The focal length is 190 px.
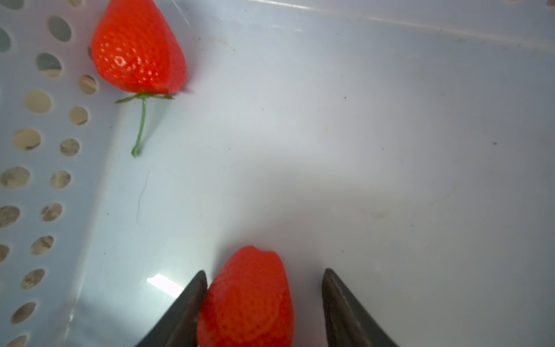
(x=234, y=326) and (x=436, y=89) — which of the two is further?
(x=436, y=89)

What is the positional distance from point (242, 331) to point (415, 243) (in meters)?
0.086

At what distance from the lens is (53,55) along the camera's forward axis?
82 millimetres

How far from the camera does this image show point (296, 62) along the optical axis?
0.104 meters

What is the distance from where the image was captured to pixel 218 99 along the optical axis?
4.24 inches

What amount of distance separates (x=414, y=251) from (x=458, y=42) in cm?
9.8

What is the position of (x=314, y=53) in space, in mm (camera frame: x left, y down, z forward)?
(-25, -59, 103)

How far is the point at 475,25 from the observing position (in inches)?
3.68

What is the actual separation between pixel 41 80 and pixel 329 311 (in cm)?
15.7

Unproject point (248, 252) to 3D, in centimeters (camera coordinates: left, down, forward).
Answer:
(0.9, 3.6, 9.2)

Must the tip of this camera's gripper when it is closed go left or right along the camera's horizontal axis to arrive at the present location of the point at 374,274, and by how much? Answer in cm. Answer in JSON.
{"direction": "right", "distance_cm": 5.2}

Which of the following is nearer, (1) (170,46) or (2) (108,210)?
(1) (170,46)

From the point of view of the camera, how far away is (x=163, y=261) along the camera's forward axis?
107 mm

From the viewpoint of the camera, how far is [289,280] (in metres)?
0.099

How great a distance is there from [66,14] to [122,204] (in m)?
0.086

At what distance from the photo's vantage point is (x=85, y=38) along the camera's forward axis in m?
0.091

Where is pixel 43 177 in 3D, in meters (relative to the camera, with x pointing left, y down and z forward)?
(0.102, 0.003, 0.089)

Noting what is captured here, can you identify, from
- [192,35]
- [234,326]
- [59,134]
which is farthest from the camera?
[192,35]

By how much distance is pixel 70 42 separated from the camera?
0.284 feet

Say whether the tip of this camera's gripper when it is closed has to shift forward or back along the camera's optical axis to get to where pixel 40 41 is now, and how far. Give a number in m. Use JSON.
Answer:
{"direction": "back", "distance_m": 0.018}

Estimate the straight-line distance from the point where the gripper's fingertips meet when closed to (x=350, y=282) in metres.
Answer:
0.041

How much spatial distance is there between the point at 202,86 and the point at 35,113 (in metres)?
0.071

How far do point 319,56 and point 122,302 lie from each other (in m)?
0.165

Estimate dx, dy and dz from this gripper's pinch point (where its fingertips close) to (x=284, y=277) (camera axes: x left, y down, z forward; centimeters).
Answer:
(-0.7, -0.6, -0.7)

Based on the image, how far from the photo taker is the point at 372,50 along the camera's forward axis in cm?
10.0

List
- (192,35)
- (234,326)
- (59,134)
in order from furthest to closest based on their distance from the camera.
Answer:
(192,35), (59,134), (234,326)
